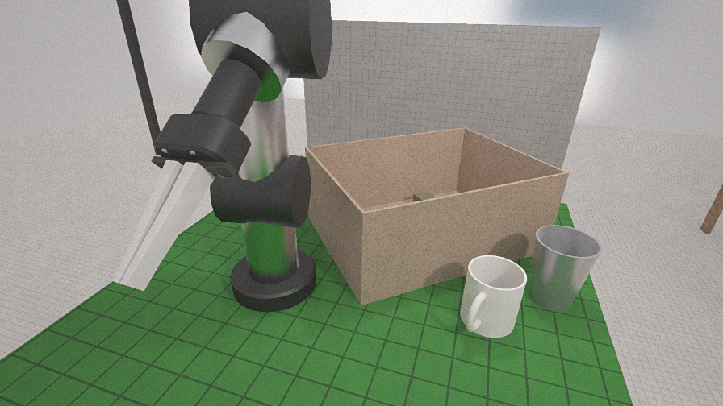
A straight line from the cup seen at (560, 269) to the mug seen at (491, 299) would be 0.124 metres long.
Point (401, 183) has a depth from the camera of 0.905 metres.
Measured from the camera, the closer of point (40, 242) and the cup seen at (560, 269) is the cup seen at (560, 269).
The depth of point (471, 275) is 0.539 metres.
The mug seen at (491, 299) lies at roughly 0.523 metres from the camera.
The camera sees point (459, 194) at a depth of 0.588 metres.
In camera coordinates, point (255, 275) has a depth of 0.597 metres.
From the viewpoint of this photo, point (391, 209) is 0.546 metres away.
